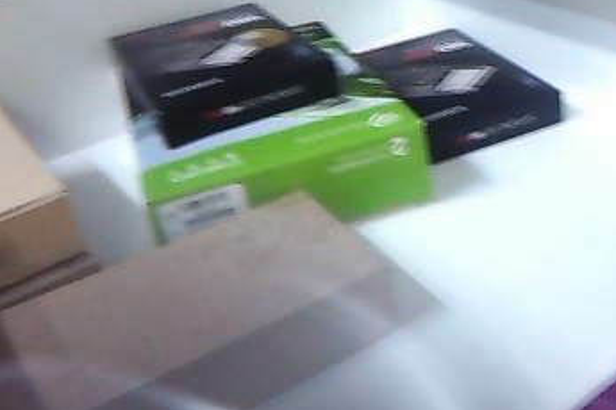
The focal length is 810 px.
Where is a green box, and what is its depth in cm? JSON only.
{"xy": [352, 148], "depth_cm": 41.0}
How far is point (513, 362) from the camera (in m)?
0.331
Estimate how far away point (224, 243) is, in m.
0.371
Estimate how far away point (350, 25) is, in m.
0.631
